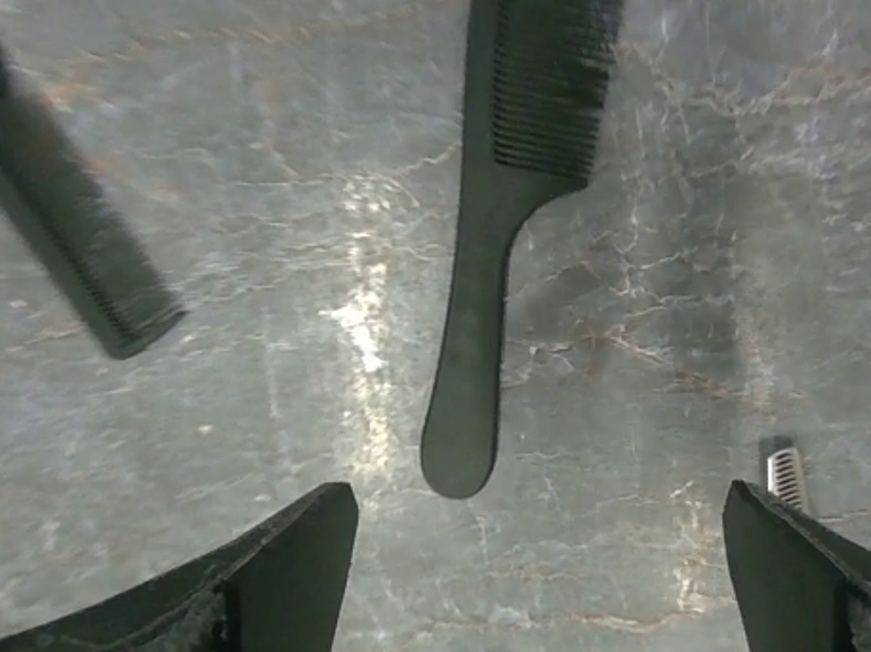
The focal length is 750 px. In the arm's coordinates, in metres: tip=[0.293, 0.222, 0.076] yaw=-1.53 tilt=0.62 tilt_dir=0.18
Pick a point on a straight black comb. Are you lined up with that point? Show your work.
Straight black comb: at (8, 136)
Spot straight below the gripper: (562, 414)
Error right in the picture ≈ -0.148 m
Error up in the picture ≈ 0.076 m
Picture right, in the arm's axes = (cos(yaw), sin(yaw)) = (cos(-1.53), sin(-1.53)) = (0.041, -0.999)
Picture up, in the arm's axes = (-sin(yaw), cos(yaw)) = (0.999, 0.041)
Move = error right × picture right + error up × picture up = -0.148 × (0.041, -0.999) + 0.076 × (0.999, 0.041) = (0.070, 0.151) m
New position = tip + move = (0.293, 0.222) + (0.070, 0.151) = (0.363, 0.373) m
Length of the move = √(0.070² + 0.151²) = 0.166 m
Lined up (within 0.02 m)? 0.166 ≥ 0.02, so no
